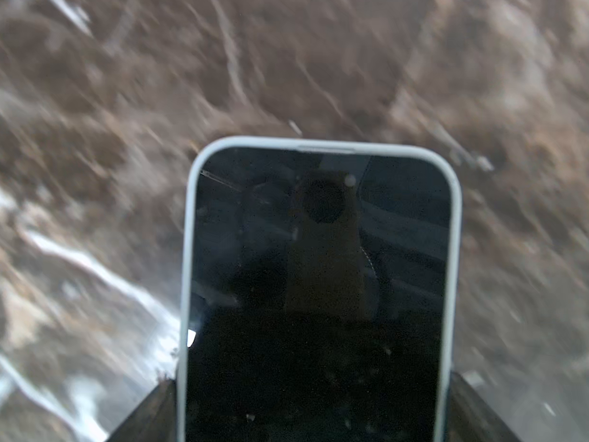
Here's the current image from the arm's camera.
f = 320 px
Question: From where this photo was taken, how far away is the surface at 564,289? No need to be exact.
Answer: The surface at 564,289 sits about 4 inches away.

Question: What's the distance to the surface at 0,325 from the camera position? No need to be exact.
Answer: The depth is 4 inches.

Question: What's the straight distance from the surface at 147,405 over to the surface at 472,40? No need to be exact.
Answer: About 5 inches.

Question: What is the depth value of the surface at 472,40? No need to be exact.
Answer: Its depth is about 4 inches.

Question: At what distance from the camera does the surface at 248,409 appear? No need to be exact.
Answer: It's about 4 inches away.

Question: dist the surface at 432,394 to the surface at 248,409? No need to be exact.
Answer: They're about 2 inches apart.

